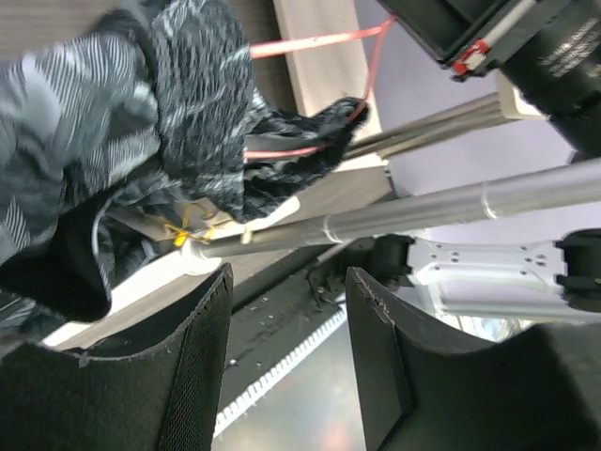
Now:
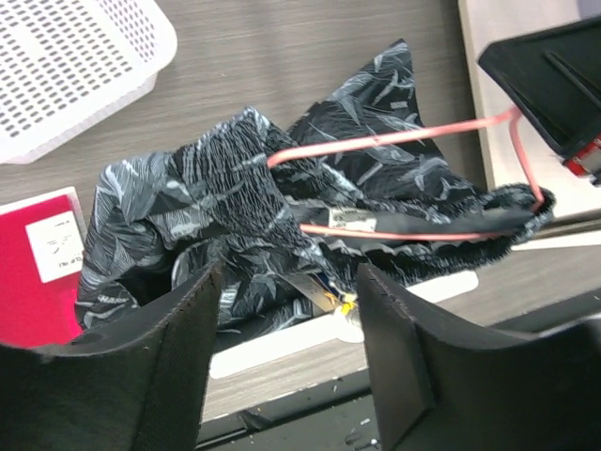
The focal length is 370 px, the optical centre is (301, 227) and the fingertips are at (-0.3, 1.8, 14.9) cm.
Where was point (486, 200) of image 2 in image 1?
[333, 114]
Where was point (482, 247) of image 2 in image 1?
[319, 159]
